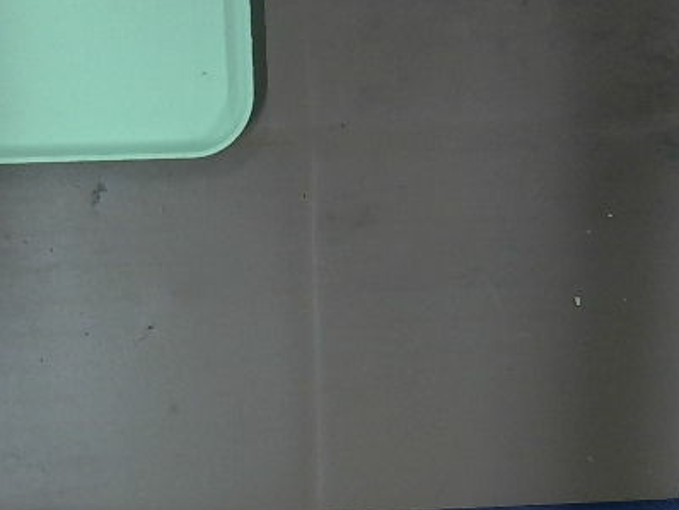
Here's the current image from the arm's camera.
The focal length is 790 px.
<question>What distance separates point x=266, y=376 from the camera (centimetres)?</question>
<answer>47.2cm.</answer>
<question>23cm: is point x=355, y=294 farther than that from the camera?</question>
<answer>Yes</answer>
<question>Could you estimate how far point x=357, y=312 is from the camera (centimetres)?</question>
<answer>47.0cm from the camera.</answer>
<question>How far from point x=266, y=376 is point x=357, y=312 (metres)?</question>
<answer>They're about 0.066m apart.</answer>
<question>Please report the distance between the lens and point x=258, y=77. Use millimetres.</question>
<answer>Approximately 444mm.</answer>
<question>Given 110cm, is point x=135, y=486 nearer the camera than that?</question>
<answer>Yes</answer>
